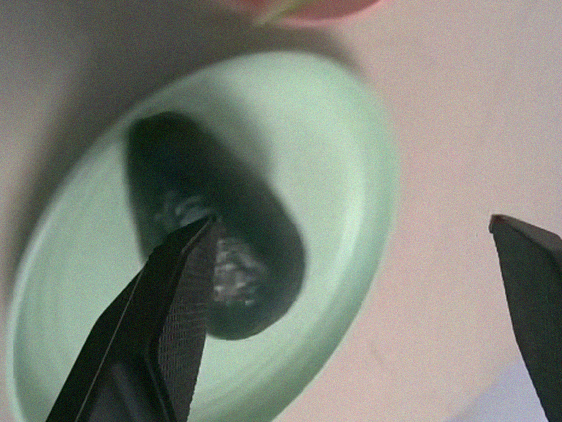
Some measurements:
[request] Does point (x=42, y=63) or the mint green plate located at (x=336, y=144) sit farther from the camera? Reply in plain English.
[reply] That's the mint green plate located at (x=336, y=144).
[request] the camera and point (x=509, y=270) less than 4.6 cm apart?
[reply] no
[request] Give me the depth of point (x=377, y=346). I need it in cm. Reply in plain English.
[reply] It's about 34.7 cm away.
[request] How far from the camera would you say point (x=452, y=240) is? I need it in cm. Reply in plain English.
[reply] Around 35.6 cm.
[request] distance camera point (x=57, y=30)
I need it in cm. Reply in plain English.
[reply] It's 14.4 cm away.
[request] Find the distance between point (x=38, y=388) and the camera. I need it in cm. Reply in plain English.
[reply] Its depth is about 18.8 cm.
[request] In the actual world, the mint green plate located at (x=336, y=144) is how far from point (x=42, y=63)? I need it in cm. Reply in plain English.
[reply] Roughly 12.6 cm.
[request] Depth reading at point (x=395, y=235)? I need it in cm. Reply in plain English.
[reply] That's 30.0 cm.
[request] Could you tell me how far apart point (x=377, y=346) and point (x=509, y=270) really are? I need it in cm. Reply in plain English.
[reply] I get 25.9 cm.
